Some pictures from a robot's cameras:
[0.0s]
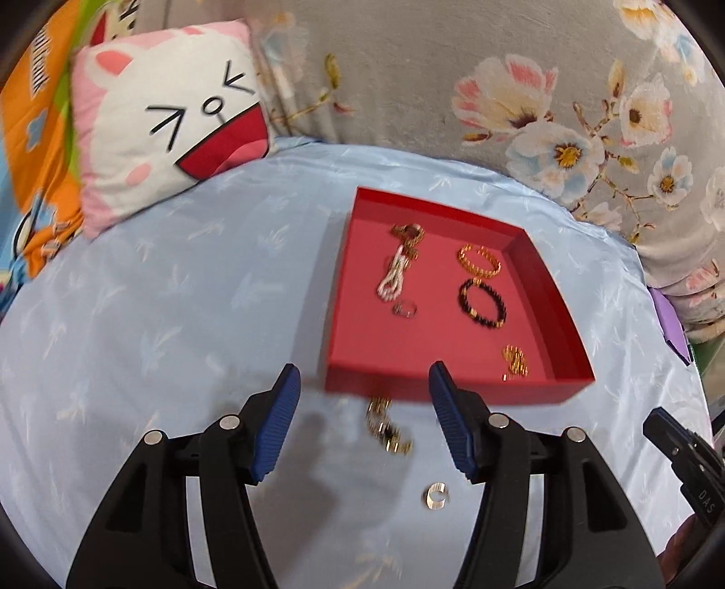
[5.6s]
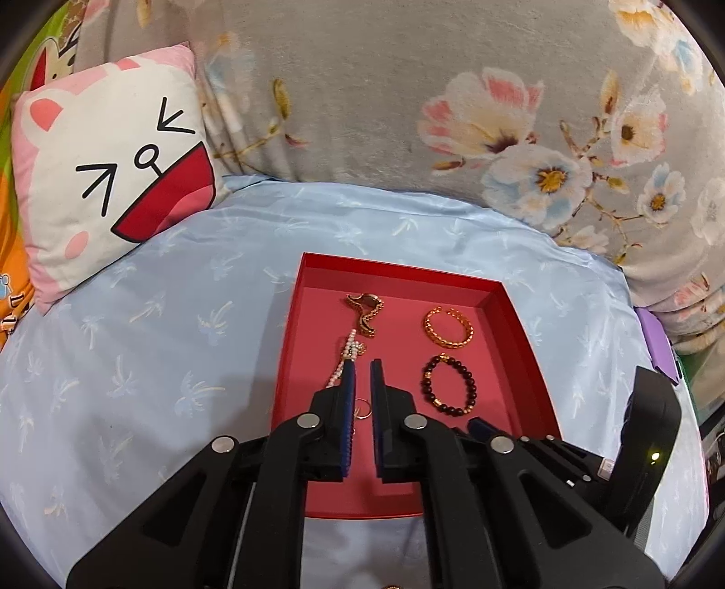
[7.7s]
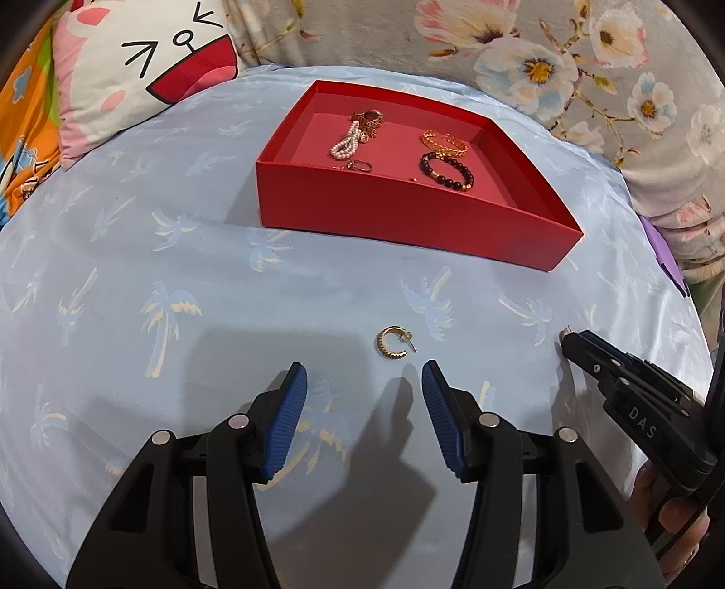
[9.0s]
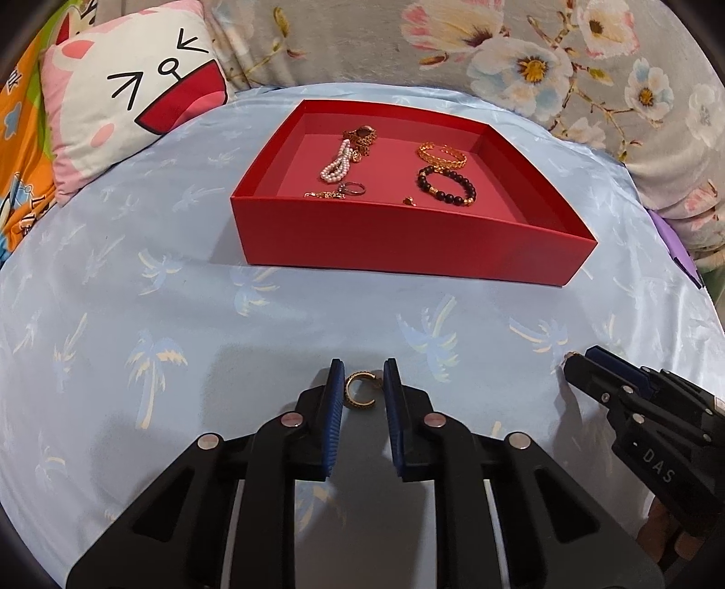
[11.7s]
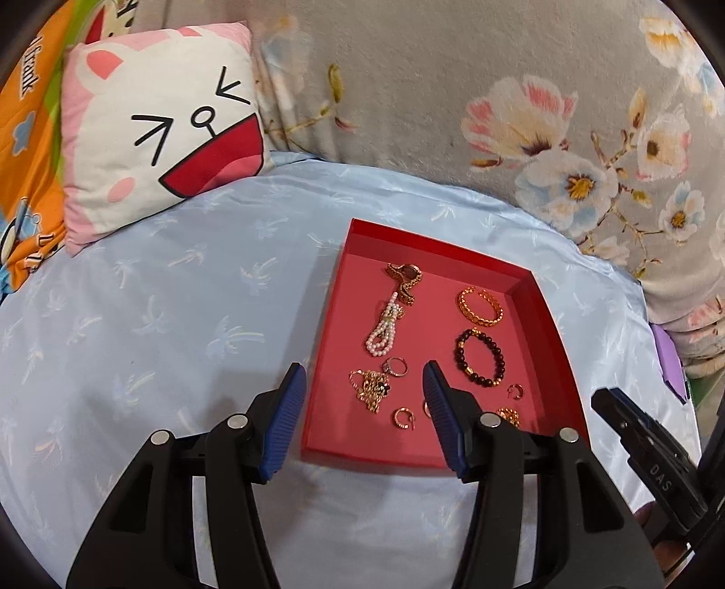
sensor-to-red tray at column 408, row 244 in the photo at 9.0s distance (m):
0.154
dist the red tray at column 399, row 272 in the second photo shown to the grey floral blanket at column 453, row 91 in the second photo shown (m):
0.285
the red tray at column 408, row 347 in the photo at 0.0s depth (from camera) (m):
0.239
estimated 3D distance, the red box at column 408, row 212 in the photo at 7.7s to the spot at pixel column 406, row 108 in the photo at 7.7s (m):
0.239
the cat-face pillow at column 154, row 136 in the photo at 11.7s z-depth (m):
0.238
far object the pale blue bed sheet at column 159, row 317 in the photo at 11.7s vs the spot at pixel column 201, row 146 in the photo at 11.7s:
spot at pixel column 201, row 146 in the photo at 11.7s
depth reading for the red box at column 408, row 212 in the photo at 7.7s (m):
0.165
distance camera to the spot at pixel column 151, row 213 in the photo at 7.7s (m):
0.167
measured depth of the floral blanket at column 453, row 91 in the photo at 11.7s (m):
0.335
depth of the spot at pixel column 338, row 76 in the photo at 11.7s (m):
0.354
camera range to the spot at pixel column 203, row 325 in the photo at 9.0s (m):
0.136
